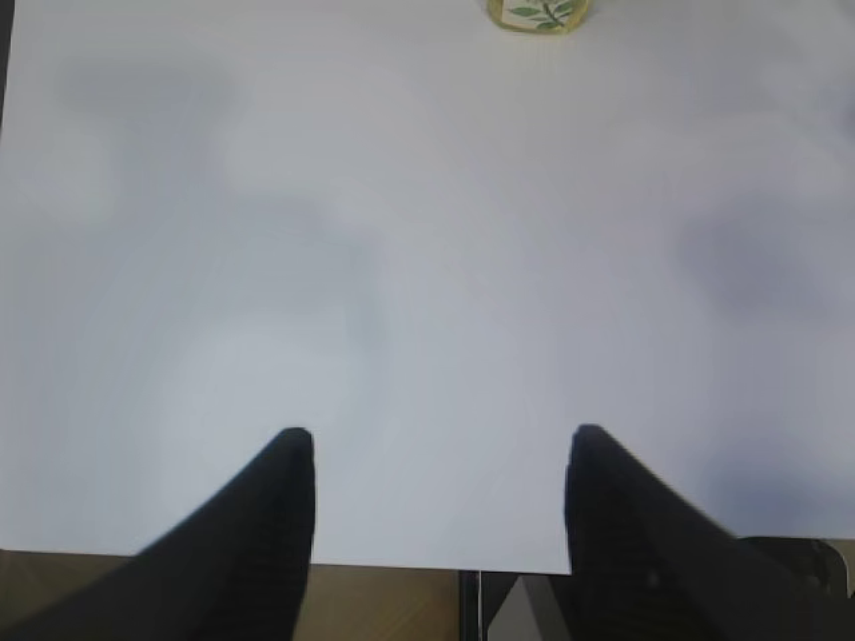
forward gap from the jaw tips along the approach axis to the bottle - 31.2 centimetres
the bottle left-right relation to gripper - right
Own-frame vertical gripper shift toward the bottle - up
